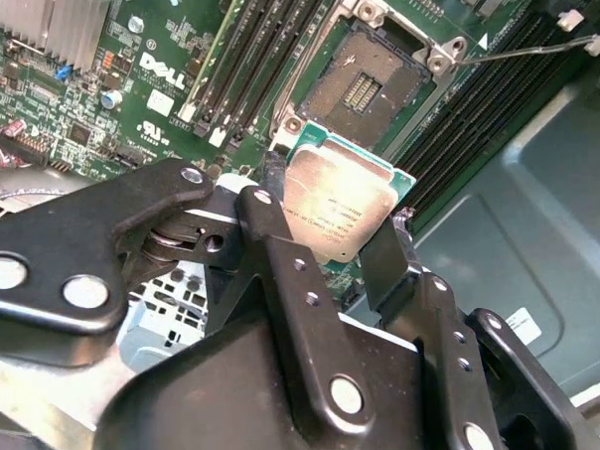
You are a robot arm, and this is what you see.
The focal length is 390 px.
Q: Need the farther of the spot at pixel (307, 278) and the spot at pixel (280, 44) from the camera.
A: the spot at pixel (280, 44)
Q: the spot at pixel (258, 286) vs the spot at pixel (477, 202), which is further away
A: the spot at pixel (477, 202)
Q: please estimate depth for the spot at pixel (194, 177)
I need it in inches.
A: 4.0 inches
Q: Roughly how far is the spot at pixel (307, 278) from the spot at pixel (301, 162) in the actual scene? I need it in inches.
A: 2.4 inches
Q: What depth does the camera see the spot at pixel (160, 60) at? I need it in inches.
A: 8.5 inches
